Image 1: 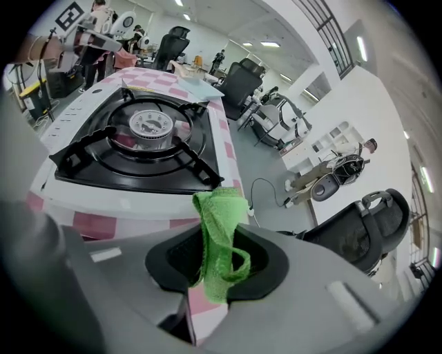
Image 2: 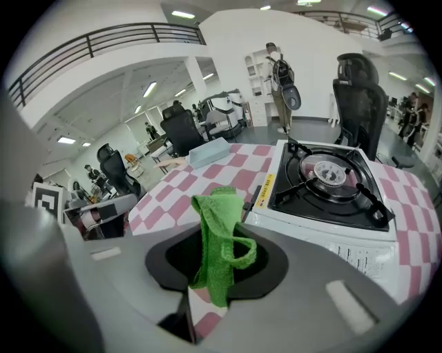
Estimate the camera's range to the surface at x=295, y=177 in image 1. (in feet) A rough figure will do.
8 feet

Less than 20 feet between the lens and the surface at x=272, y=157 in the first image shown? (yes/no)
yes

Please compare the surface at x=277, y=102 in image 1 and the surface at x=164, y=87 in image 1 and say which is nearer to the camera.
the surface at x=164, y=87 in image 1

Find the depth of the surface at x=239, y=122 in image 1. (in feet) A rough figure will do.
7 feet

